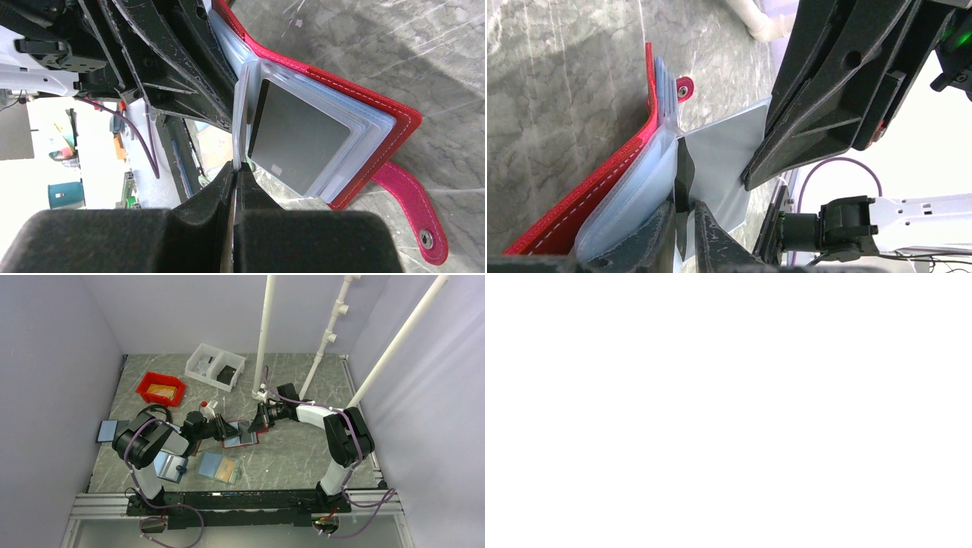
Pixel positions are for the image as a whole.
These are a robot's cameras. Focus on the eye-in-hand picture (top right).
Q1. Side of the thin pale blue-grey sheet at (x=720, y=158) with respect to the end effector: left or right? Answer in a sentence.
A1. Horizontally, the thin pale blue-grey sheet at (x=720, y=158) is offset from the gripper to the right.

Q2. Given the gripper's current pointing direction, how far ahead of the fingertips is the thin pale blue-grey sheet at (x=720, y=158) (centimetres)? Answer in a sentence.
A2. Counting only the direction the gripper points, the thin pale blue-grey sheet at (x=720, y=158) is ahead of the jaw tips by 1.8 cm.

